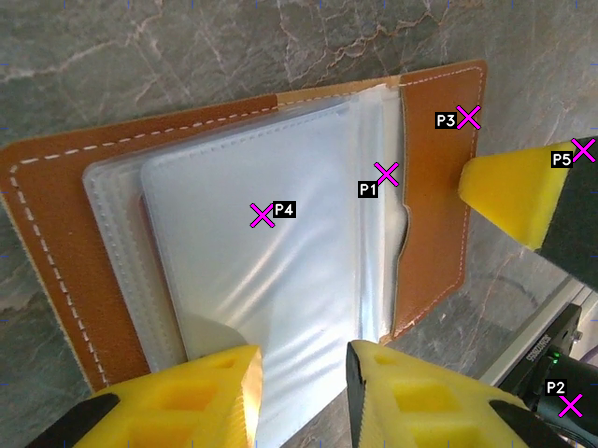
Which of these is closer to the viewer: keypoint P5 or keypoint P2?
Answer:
keypoint P5
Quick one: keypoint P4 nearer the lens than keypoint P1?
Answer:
yes
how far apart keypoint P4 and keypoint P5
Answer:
about 94 millimeters
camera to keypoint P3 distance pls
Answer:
about 154 millimeters
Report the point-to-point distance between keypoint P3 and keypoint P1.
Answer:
about 58 millimeters
